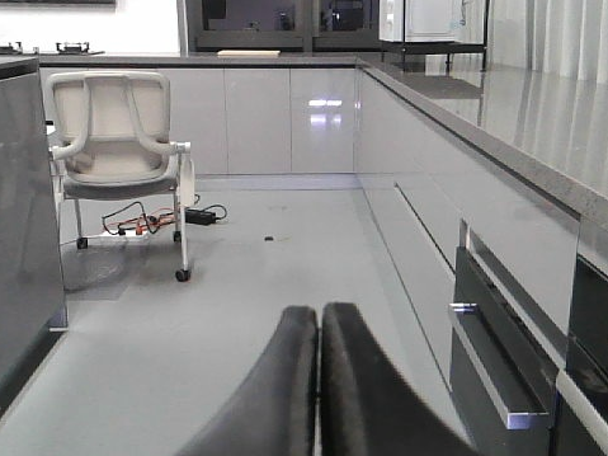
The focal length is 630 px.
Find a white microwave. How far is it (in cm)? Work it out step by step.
Location: (432, 5)
Edge pixels: (380, 12), (461, 12)
Size in pixels = 461 - 380 = 81 px
Actual size: about 37.1 cm
Distance = focal length * actual size / size in pixels = 630 * 37.1 / 81 = 288.6 cm
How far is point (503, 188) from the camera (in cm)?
114.6
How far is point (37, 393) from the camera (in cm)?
177.8
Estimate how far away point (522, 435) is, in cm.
106.7
